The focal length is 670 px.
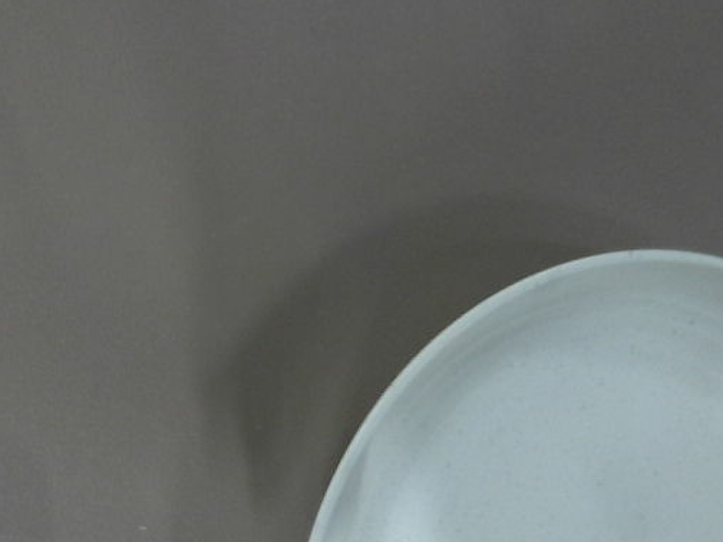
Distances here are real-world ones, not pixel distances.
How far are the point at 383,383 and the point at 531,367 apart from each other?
0.044 m

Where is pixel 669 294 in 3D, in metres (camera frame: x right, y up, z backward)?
(0.089, -0.007, -0.196)

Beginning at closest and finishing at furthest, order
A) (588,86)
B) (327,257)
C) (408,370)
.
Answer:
(408,370)
(327,257)
(588,86)

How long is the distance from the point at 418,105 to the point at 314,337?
7.4 centimetres

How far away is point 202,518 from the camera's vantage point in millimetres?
179

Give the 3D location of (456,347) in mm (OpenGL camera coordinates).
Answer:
(25, -20, -177)

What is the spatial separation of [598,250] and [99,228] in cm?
14.8

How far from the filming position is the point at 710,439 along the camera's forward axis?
21.3 centimetres

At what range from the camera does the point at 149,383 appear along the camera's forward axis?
0.576 feet

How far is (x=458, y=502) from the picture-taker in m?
0.193

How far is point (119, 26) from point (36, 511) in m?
0.127

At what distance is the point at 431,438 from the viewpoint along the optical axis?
0.624ft

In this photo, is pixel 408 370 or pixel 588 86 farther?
pixel 588 86

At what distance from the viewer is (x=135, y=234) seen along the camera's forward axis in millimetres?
175

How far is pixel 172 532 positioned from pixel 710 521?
0.535ft

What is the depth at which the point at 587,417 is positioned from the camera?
204mm

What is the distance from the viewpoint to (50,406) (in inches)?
6.66

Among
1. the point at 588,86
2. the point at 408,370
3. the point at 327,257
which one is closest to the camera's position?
the point at 408,370

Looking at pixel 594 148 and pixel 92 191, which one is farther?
pixel 594 148

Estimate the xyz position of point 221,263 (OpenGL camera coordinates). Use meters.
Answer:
(-0.038, 0.002, -0.180)

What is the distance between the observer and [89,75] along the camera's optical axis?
0.563ft
